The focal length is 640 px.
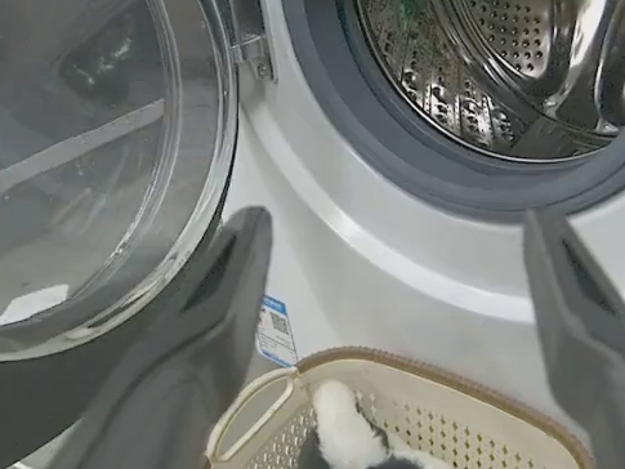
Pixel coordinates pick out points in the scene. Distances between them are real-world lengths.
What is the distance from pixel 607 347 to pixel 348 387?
0.545 meters

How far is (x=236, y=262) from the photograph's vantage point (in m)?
0.096

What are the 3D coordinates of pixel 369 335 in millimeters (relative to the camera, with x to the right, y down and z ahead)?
(56, 101, 646)

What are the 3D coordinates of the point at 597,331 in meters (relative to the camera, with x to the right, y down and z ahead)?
(0.036, 0.012, 0.079)

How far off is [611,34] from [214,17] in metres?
0.470

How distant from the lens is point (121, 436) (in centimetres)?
7.2

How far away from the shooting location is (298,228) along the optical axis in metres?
0.639

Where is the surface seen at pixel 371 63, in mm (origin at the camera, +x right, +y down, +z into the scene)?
(53, -157, 568)

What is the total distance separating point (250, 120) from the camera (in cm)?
62.0

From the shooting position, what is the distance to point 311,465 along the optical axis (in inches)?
23.64

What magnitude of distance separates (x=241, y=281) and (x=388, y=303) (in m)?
0.515

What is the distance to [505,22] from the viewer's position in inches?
28.67

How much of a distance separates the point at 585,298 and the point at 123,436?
59 millimetres

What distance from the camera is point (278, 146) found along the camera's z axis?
0.613 meters

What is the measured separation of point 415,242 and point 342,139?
0.113 metres

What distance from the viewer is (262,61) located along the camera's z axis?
0.578 m

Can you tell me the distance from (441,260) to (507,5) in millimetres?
363

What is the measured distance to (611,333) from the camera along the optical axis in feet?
0.256
